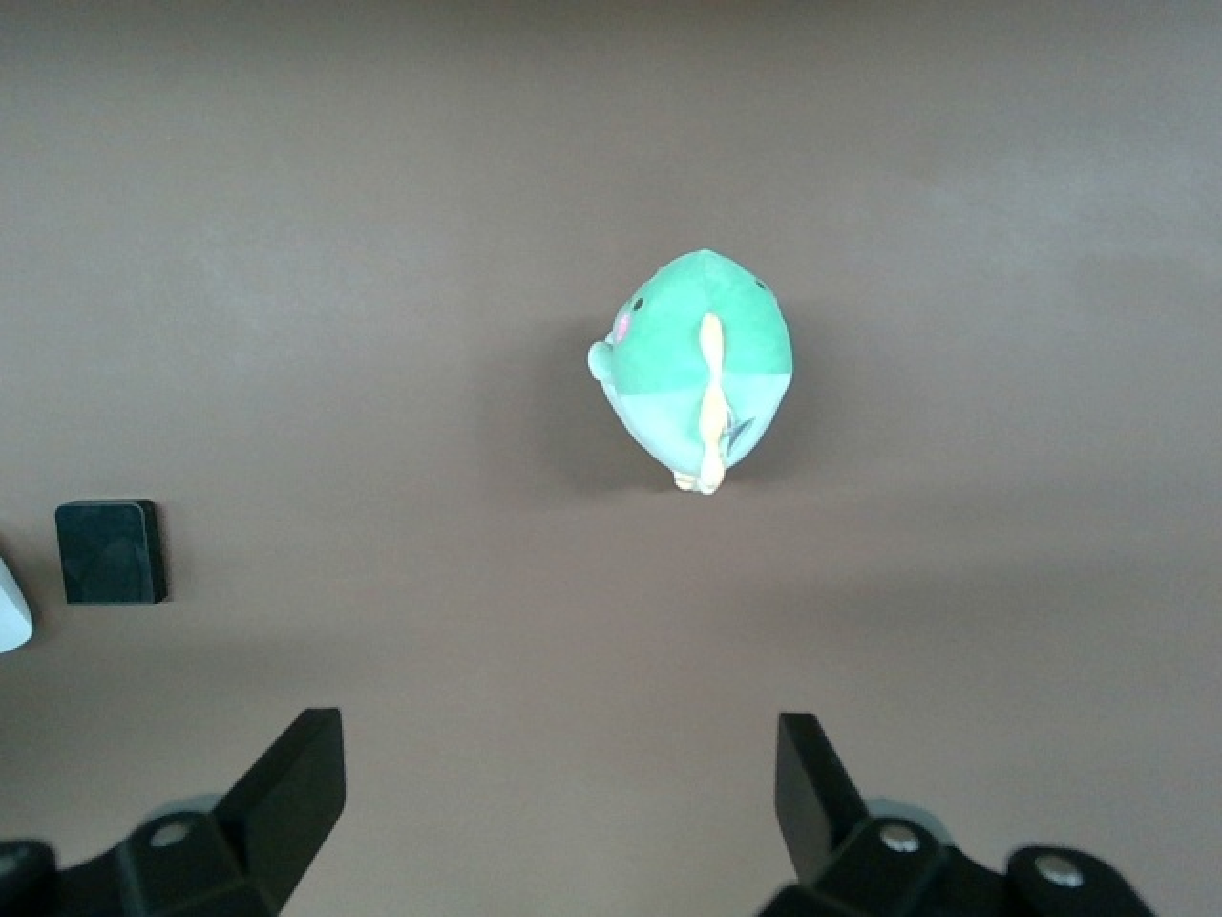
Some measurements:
Prompt: Width of the phone at column 109, row 551 greater than 0.1 m? True or false?
Response: False.

